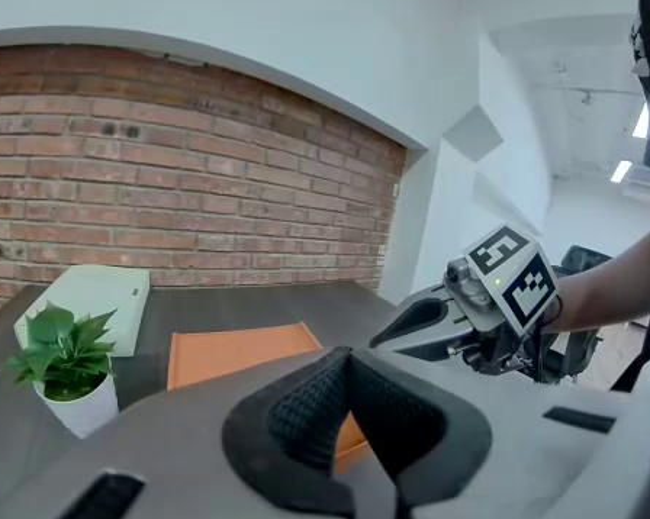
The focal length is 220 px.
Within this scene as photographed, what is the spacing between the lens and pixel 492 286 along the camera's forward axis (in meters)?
0.16

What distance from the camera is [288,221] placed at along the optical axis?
80.6cm

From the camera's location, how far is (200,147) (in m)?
0.58

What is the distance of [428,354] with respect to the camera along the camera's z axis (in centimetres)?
19.4

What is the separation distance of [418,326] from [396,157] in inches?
40.21

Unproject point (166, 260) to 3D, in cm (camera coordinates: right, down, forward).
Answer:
(-50.0, 0.9, 62.4)

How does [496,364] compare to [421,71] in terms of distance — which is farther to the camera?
[421,71]

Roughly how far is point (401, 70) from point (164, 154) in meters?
0.92

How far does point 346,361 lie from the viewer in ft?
0.36

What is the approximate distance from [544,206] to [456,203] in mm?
4448

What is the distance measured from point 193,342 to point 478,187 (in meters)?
2.08

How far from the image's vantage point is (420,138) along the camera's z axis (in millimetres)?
837

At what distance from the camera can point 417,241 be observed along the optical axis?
38.85 inches

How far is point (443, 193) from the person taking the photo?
94.8 centimetres

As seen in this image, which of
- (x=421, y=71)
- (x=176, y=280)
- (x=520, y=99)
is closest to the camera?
(x=176, y=280)

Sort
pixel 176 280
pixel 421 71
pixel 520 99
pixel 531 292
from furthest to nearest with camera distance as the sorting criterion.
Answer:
pixel 520 99
pixel 421 71
pixel 176 280
pixel 531 292

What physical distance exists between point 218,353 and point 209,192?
0.50 metres

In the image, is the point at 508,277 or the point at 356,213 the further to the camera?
the point at 356,213

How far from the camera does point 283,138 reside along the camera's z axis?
700 mm

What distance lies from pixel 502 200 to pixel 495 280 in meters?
2.50

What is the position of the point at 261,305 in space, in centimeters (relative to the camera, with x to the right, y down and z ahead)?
(-19.8, 14.4, 68.1)

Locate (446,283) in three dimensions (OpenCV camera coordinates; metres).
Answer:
(0.145, 0.031, 0.240)

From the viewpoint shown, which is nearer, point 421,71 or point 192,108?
point 192,108
